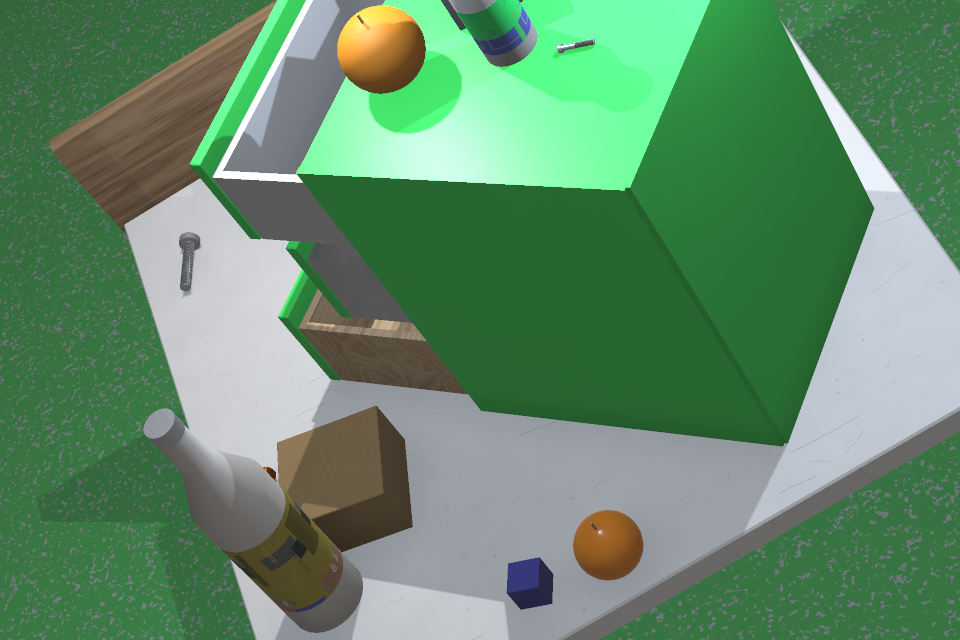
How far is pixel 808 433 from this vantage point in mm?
2018

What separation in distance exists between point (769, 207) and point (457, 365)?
1.143 feet

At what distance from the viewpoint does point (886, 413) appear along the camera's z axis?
1995 millimetres

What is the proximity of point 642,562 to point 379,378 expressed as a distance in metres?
0.374

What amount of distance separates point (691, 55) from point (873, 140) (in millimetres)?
1346

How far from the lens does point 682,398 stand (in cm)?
201.7

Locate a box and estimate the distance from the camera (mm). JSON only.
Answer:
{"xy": [349, 478], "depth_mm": 2135}

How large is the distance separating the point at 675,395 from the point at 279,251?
599mm

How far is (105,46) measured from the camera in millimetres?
4011

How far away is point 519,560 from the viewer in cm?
207.4

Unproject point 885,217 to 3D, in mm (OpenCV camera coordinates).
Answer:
(373, -94, 2122)

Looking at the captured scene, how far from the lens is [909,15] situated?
3.225 meters

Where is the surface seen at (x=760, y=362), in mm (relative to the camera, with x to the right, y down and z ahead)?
(239, 36, 1965)

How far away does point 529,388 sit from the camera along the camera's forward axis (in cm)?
211.7

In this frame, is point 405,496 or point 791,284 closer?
point 791,284

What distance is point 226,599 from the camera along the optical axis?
3141 mm

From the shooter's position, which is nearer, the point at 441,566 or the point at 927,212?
the point at 441,566

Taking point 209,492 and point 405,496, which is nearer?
point 209,492
